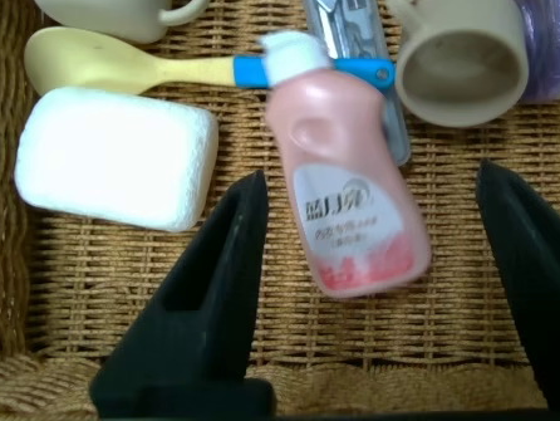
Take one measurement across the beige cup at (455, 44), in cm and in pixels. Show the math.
Physical size ≈ 5.0 cm
Edge pixels: (398, 52), (523, 36)
Apparent size = √((523 - 398)² + (52 - 36)²) = 126 px
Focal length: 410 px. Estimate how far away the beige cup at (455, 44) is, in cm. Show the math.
Distance = focal length · physical size / apparent size = 410 · 5.0 / 126 = 16.3 cm
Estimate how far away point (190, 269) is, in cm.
8.6
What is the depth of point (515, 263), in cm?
9.7
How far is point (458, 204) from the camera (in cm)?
21.0
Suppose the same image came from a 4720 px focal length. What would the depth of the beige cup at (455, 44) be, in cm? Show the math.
Distance = focal length · physical size / apparent size = 4720 · 5.0 / 126 = 187.3 cm
